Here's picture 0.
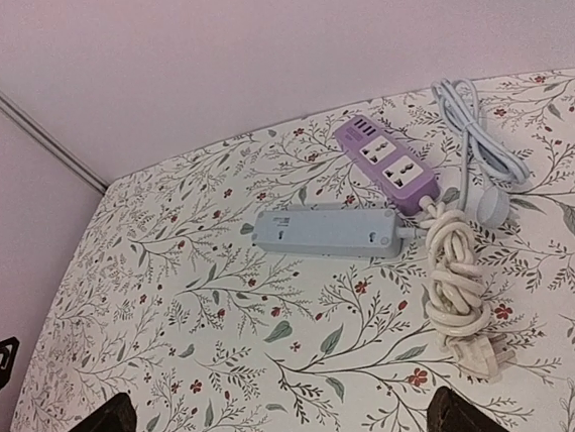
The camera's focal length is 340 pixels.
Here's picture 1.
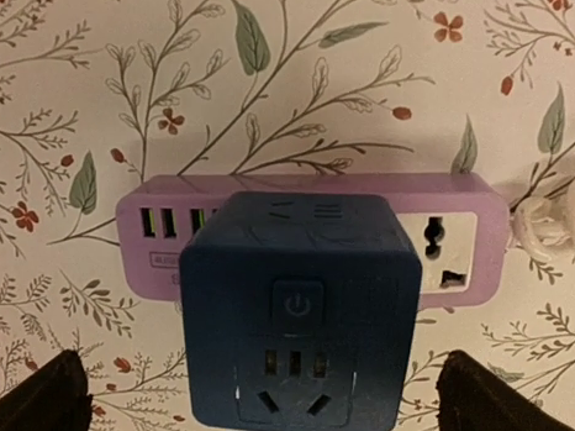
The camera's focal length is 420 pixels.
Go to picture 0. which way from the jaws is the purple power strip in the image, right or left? right
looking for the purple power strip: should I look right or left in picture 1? left
